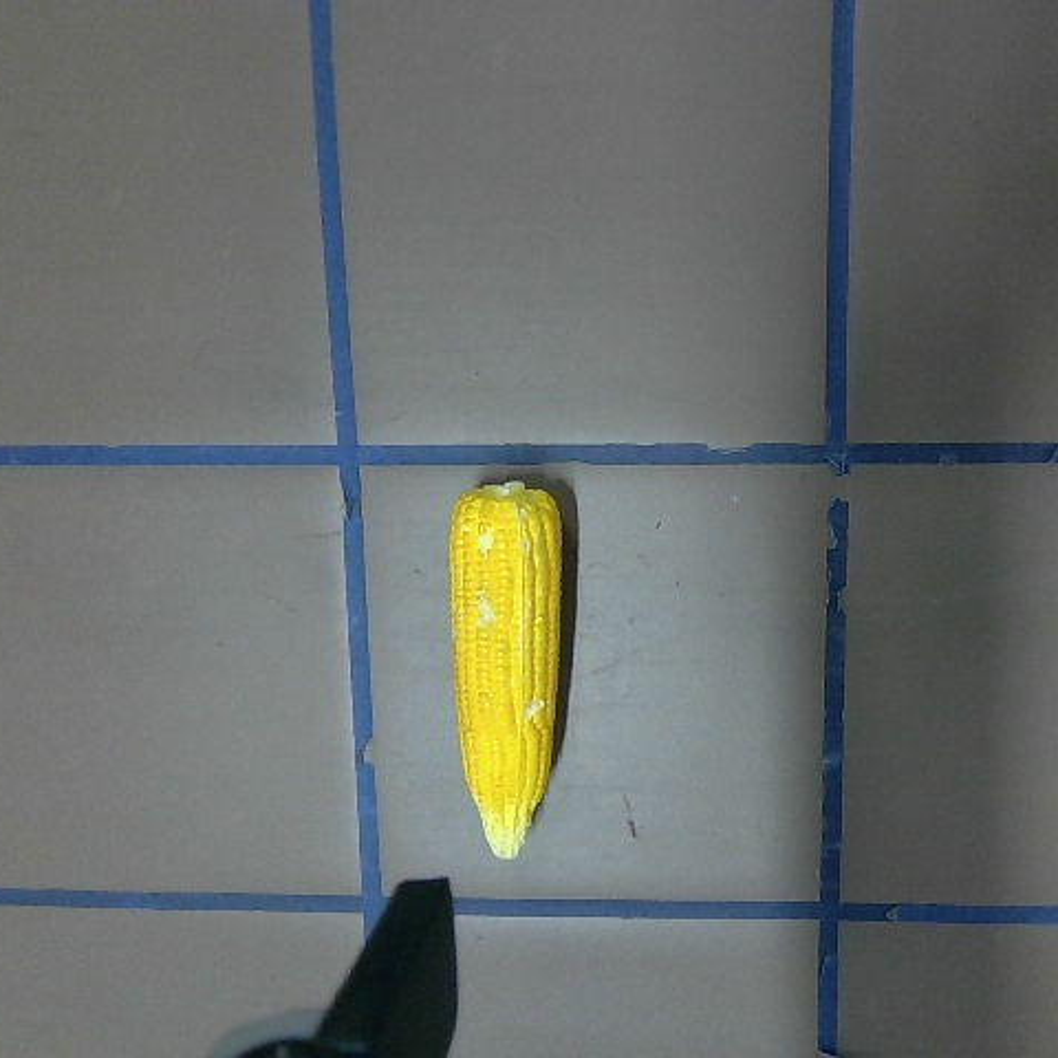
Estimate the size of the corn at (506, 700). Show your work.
Real span ≈ 18.8 cm
Edge pixels: (506, 483), (506, 858)
Apparent span = 858 - 483 = 375 px
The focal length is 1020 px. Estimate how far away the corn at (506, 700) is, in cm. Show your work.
Depth = focal length × real span / apparent span = 1020 × 18.8 / 375 = 51.1 cm
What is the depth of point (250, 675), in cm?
53.0
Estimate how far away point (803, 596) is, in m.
0.51
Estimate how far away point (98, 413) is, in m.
0.51
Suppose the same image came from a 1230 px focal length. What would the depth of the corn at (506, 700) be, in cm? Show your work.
Depth = focal length × real span / apparent span = 1230 × 18.8 / 375 = 61.7 cm
